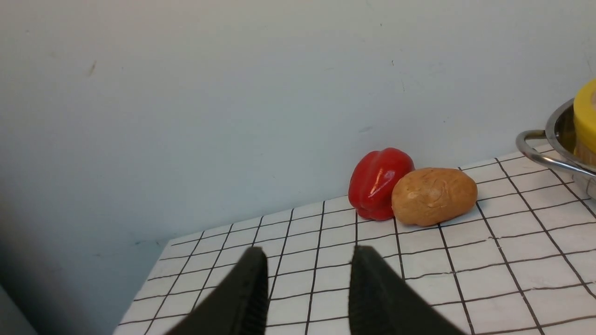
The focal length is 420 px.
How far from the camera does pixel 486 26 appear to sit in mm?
512

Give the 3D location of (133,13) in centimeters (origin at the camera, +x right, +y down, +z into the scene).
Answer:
(-20.9, -20.0, 53.2)

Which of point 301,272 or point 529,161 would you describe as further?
point 529,161

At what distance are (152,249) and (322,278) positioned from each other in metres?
0.36

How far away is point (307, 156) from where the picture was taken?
596 mm

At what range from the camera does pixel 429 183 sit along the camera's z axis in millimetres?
454

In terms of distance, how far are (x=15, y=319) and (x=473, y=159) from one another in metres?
0.79

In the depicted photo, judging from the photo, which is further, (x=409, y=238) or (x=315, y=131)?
(x=315, y=131)

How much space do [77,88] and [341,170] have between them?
1.252 ft

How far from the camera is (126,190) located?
25.38 inches

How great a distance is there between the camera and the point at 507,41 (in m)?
0.52

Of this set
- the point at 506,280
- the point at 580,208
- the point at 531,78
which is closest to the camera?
the point at 506,280

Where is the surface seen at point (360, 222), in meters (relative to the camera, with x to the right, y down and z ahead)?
(0.077, 0.062, 0.529)

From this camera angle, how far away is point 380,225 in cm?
50.9

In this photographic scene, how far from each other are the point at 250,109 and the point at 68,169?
300 millimetres

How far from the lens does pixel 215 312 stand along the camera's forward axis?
0.08 meters

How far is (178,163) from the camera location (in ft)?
2.03

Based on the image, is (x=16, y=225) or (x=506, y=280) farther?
(x=16, y=225)

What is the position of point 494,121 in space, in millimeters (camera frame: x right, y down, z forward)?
(257, -68, 559)

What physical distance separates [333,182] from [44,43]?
0.43 metres

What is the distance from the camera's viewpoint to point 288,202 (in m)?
0.63

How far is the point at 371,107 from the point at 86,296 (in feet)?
1.95

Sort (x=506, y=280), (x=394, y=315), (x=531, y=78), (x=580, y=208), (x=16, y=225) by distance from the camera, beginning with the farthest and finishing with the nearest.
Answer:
(x=16, y=225) → (x=531, y=78) → (x=580, y=208) → (x=506, y=280) → (x=394, y=315)
